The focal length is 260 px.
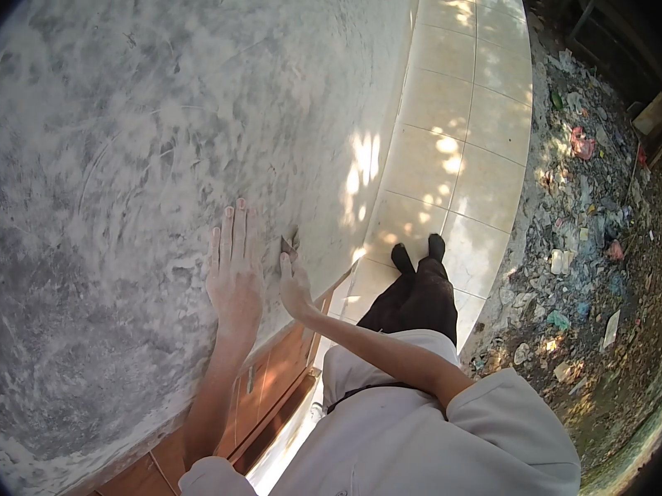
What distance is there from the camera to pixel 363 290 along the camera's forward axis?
149.7cm

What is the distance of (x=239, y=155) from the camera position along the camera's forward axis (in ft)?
0.957

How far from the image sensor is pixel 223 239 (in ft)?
0.992

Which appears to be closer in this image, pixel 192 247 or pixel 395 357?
pixel 192 247

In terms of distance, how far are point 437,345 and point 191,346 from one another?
1.459 ft

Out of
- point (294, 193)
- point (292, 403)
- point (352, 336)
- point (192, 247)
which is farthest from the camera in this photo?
point (292, 403)

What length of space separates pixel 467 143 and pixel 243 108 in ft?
4.448

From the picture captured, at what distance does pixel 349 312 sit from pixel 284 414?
746mm

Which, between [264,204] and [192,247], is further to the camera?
[264,204]

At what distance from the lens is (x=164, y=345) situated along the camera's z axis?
250 mm

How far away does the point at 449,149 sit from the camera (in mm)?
1229

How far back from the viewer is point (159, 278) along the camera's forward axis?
226 millimetres

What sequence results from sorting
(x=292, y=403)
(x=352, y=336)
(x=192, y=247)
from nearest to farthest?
(x=192, y=247), (x=352, y=336), (x=292, y=403)

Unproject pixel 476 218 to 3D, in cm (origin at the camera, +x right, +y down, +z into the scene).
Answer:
(80.2, -16.4, 123.5)

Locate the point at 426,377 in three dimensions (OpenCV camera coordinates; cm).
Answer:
(14.8, 19.7, 33.6)

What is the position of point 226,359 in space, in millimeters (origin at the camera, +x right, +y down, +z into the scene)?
(-137, 147, 292)

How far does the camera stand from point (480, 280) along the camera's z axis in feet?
4.182

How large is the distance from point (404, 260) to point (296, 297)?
40.88 inches

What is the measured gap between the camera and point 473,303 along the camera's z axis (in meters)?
1.291

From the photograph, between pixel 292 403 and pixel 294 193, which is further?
pixel 292 403

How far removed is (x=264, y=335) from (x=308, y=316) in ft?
0.598

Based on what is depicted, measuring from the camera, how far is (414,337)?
18.85 inches

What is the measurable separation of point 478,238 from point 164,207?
1.432 metres
